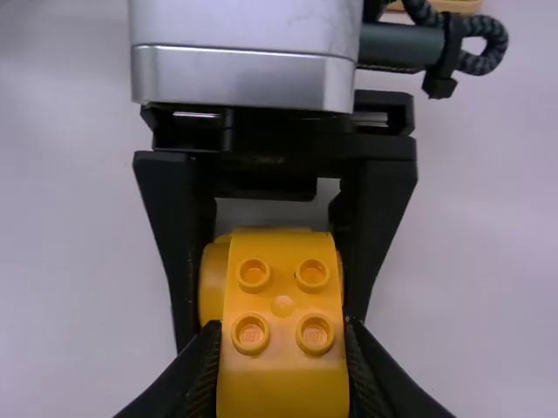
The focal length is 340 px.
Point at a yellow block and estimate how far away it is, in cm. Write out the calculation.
Position in the image: (282, 366)
Opposite edges: (222, 323), (343, 323)
Apparent size = 343 - 222 = 121 px
Real size ≈ 3.2 cm
Distance from the camera = focal length * real size / apparent size = 340 * 3.2 / 121 = 9.0 cm
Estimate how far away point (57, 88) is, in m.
0.250
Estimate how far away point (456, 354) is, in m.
0.147
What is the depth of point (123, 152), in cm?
21.3
